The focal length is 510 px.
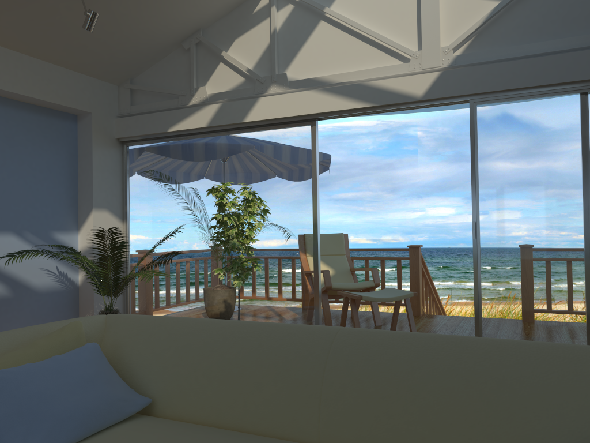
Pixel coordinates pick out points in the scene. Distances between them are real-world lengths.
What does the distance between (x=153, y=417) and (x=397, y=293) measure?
3.28 metres

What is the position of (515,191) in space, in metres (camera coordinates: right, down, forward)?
(1.60, -0.22, 3.71)

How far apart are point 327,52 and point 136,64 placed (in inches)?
77.8

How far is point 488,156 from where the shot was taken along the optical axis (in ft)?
12.4

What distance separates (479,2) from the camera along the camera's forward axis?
385 cm

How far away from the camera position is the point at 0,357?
5.60 feet

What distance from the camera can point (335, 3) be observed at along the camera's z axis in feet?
14.3

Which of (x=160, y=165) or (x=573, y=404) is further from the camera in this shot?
(x=160, y=165)

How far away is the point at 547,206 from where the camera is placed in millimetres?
3617

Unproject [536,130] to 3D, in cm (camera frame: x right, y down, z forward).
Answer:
(172, -65, 365)

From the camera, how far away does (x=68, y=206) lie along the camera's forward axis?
4.96 m

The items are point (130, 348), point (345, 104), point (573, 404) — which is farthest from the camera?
point (345, 104)

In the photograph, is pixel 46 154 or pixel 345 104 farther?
pixel 46 154

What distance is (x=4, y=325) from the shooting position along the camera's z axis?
434 centimetres

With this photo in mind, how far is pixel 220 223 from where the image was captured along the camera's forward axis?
14.0ft

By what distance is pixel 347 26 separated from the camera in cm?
430

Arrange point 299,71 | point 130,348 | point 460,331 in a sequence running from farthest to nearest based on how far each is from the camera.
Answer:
point 460,331
point 299,71
point 130,348

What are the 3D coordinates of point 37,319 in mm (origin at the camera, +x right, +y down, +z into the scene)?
(-2333, 889, 4623)

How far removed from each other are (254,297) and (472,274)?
21.8 feet

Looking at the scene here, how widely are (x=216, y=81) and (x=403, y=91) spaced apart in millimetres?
1840

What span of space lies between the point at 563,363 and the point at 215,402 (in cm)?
113

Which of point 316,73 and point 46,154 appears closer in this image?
point 316,73

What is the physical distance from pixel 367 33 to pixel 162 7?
70.1 inches
